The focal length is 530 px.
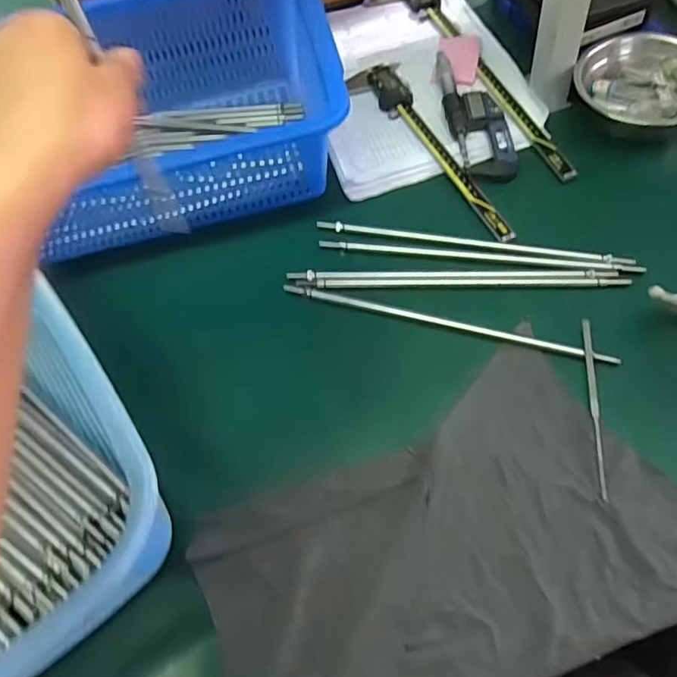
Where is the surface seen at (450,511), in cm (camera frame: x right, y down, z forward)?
(7.7, 11.8, 35.1)

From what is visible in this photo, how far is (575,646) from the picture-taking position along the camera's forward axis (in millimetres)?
297

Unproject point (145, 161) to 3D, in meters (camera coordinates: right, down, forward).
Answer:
(-0.148, -0.137, 0.439)

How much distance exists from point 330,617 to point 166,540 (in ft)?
0.415

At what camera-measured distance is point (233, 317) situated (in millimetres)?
460

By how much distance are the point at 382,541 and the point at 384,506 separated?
0.023m

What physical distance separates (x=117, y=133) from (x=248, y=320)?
8.80 inches

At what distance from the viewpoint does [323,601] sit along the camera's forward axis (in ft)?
1.107

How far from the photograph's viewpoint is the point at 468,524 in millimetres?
345

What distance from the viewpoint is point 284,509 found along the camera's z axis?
0.368 metres

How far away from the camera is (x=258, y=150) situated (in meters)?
0.447

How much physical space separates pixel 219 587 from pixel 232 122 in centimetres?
43.6

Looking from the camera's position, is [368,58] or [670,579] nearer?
[670,579]

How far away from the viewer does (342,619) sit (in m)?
0.331

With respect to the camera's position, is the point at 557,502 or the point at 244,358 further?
the point at 244,358

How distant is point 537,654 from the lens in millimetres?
299

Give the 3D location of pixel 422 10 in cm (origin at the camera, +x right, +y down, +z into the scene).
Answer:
(10.0, -37.8, 62.8)

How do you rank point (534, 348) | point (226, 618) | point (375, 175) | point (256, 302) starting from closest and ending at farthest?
point (226, 618), point (534, 348), point (256, 302), point (375, 175)

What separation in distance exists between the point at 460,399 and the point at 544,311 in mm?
112

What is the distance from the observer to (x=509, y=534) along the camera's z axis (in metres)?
0.338

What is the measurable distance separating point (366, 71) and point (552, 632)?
0.560 metres

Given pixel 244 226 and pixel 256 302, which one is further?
pixel 244 226

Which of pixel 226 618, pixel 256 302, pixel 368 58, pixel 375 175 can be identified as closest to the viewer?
pixel 226 618
